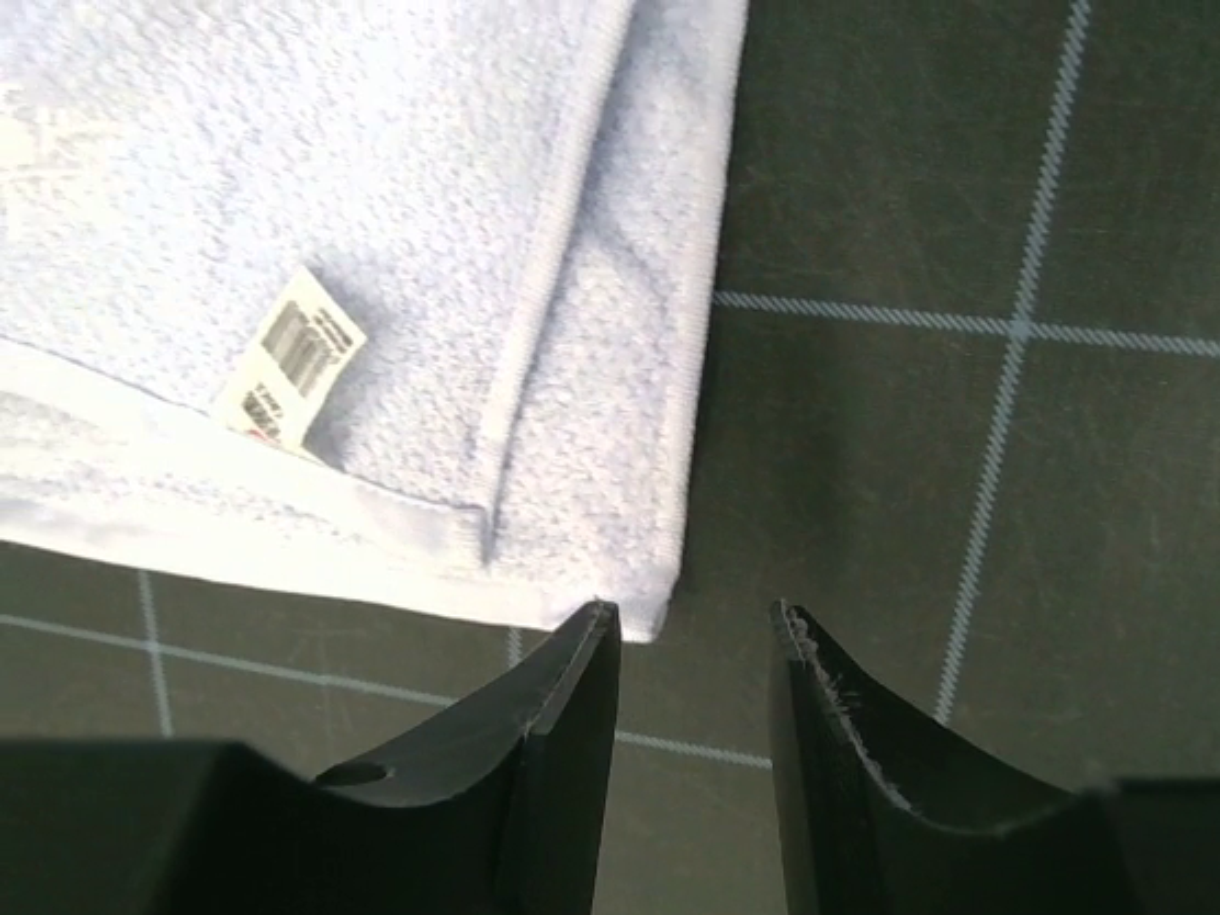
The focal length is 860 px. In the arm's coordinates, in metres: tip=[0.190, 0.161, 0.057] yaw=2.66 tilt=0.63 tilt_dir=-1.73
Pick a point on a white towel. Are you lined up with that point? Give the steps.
White towel: pixel (494, 174)
Going straight down, the gripper lands at: (741, 548)
Error right in the picture ≈ -0.047 m
Error up in the picture ≈ 0.078 m
Picture right, in the arm's axes = (cos(yaw), sin(yaw)) = (cos(2.66), sin(2.66)) = (-0.886, 0.463)
Picture up, in the arm's axes = (-sin(yaw), cos(yaw)) = (-0.463, -0.886)
Move = error right × picture right + error up × picture up = -0.047 × (-0.886, 0.463) + 0.078 × (-0.463, -0.886) = (0.006, -0.091) m
Goal = tip + move = (0.190, 0.161) + (0.006, -0.091) = (0.196, 0.070) m
Distance to move = √(0.006² + (-0.091)²) = 0.091 m
Lined up (within 0.02 m)? 0.091 ≥ 0.02, so no
